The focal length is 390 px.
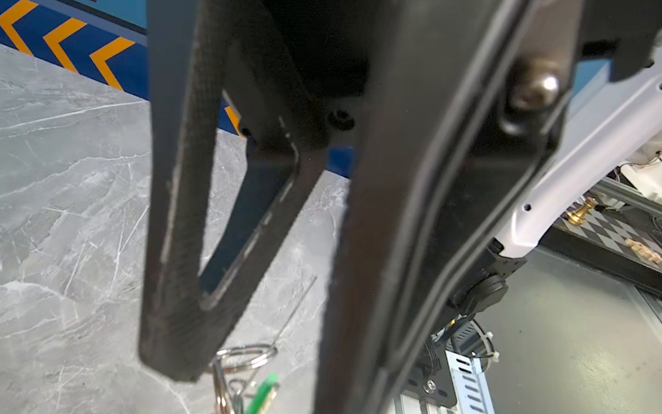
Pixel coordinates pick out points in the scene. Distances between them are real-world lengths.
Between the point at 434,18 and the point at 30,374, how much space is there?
35.1 centimetres

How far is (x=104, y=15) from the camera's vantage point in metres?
0.584

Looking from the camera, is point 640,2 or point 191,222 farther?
point 640,2

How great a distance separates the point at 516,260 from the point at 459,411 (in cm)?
16.5

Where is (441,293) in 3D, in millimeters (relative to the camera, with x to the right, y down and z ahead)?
(19, 15, 77)

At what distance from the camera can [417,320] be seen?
0.071 m

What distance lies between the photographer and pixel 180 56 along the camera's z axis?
0.070m

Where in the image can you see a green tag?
(257,405)

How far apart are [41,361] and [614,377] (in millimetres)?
700

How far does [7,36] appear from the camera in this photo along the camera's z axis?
1.919 ft

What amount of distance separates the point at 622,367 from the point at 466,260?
2.318 ft

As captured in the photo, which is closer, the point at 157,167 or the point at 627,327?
the point at 157,167

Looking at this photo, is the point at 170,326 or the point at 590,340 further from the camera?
the point at 590,340

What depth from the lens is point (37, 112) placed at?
463mm

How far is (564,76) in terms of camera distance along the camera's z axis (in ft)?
0.275

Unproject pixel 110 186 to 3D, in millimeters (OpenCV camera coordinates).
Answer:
(-266, -25, 433)

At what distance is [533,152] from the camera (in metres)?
0.090

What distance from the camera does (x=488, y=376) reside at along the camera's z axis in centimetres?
51.0
